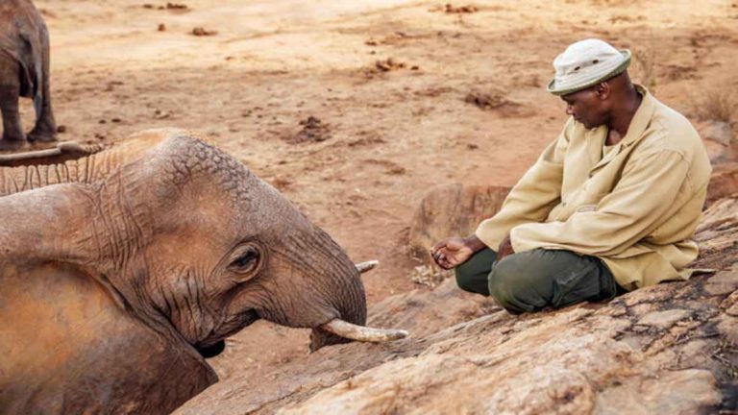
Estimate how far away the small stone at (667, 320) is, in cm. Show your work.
Edges: (636, 323), (690, 315)
Real size: about 17.5 cm
Apparent size = sqrt((690 - 636)^2 + (323 - 315)^2) = 55 px
Focal length: about 1010 px
Distance = focal length * real size / apparent size = 1010 * 17.5 / 55 = 321.4 cm
